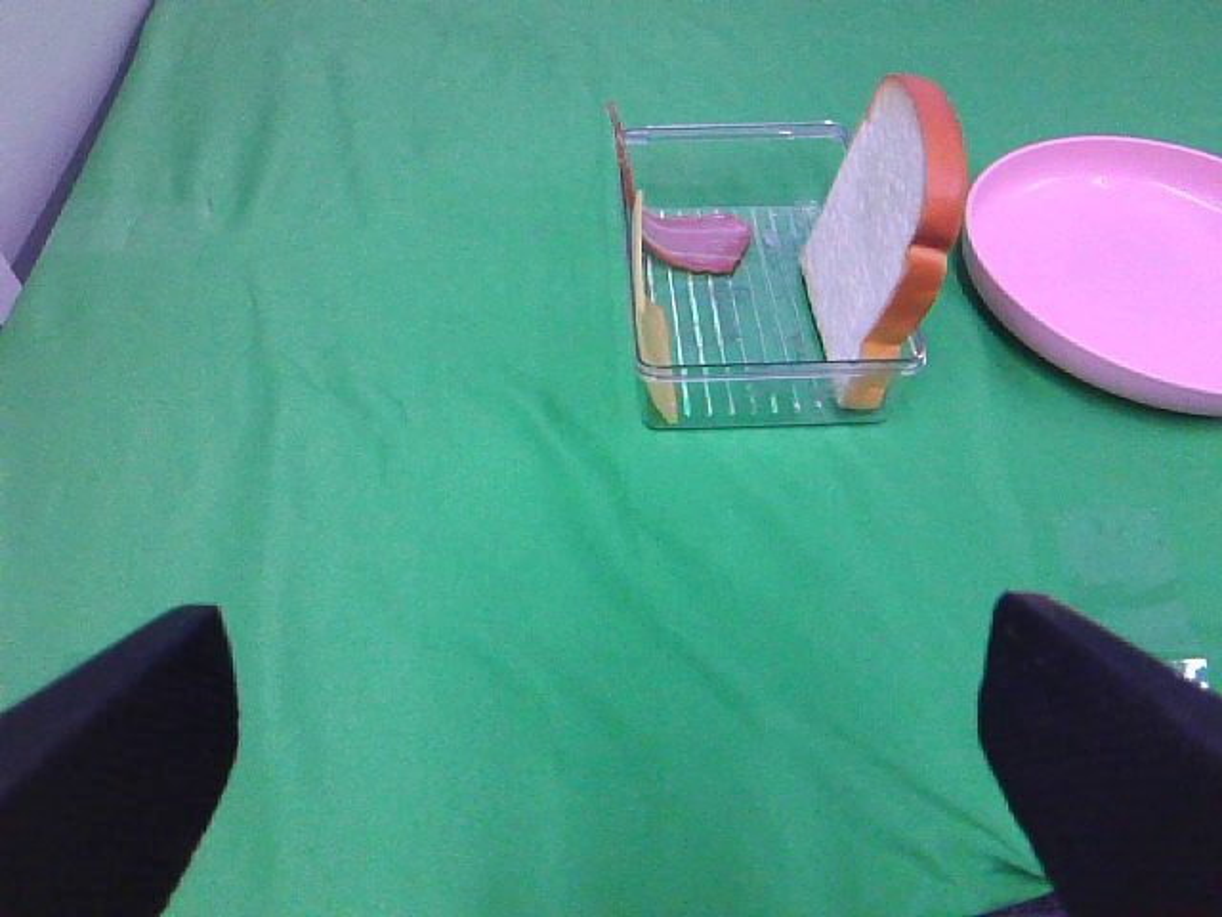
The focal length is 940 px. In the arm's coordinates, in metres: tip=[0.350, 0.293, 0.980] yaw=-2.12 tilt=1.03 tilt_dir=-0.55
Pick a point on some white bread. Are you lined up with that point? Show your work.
White bread: pixel (884, 234)
Spot straight below the gripper: below the picture
Gap right in the picture ≈ 0.128 m
Gap up in the picture ≈ 0.274 m
Picture right, in the arm's axes = (cos(yaw), sin(yaw)) = (cos(-2.12), sin(-2.12)) = (-0.522, -0.853)
Picture up, in the arm's axes = (-sin(yaw), cos(yaw)) = (0.853, -0.522)
Move = gap right * picture right + gap up * picture up = 0.128 * (-0.522, -0.853) + 0.274 * (0.853, -0.522) = (0.167, -0.252) m
New position = tip + move = (0.350, 0.293) + (0.167, -0.252) = (0.517, 0.041) m
Length of the move = sqrt(0.167^2 + (-0.252)^2) = 0.302 m
Lined up (within 0.02 m)? 0.302 >= 0.02, so no
